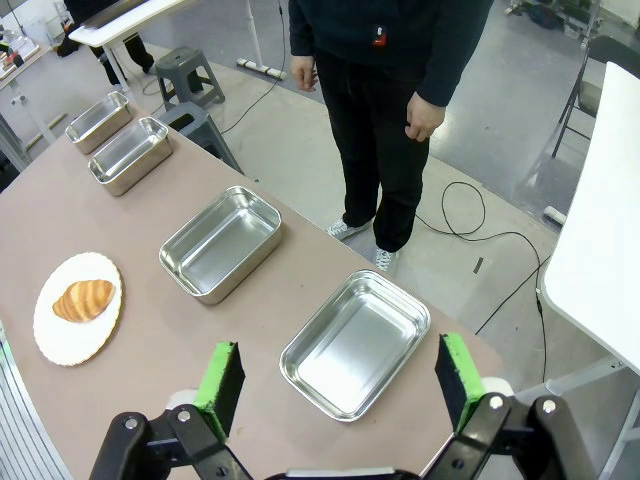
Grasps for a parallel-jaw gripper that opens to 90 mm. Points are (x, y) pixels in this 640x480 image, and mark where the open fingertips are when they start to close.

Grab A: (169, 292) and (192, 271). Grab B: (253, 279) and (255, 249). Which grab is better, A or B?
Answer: A

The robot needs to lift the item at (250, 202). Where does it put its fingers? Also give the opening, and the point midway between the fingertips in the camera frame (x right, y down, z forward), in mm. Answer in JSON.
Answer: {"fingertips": [[174, 288], [192, 277]], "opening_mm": 34, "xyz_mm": [-215, 56, 534]}

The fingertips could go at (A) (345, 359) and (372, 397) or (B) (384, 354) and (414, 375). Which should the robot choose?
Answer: B

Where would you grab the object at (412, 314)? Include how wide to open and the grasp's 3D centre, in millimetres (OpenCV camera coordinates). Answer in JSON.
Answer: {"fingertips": [[381, 370], [399, 384]], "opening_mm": 30, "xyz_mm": [90, 169, 443]}

